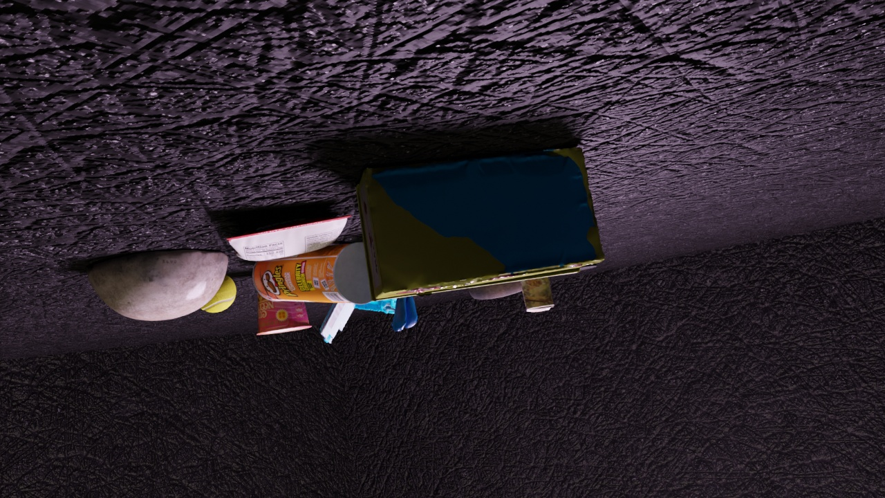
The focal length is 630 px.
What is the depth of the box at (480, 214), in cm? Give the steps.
Opposite edges: (364, 236), (593, 207)
Physical size ~ 22.4 cm
Size in pixels = sqrt((593 - 364)**2 + (236 - 207)**2) = 231 px
Distance = focal length * physical size / size in pixels = 630 * 22.4 / 231 = 61.1 cm
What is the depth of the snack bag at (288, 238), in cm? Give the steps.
Opposite edges: (227, 239), (351, 216)
Physical size ~ 14.6 cm
Size in pixels = sqrt((351 - 227)**2 + (239 - 216)**2) = 126 px
Distance = focal length * physical size / size in pixels = 630 * 14.6 / 126 = 73.0 cm
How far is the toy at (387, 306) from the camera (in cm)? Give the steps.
Opposite edges: (340, 254), (411, 327)
Physical size ~ 15.5 cm
Size in pixels = sqrt((411 - 340)**2 + (327 - 254)**2) = 102 px
Distance = focal length * physical size / size in pixels = 630 * 15.5 / 102 = 95.7 cm
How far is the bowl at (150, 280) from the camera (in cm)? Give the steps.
Opposite edges: (88, 278), (227, 271)
Physical size ~ 19.0 cm
Size in pixels = sqrt((227 - 88)**2 + (278 - 271)**2) = 139 px
Distance = focal length * physical size / size in pixels = 630 * 19.0 / 139 = 86.1 cm
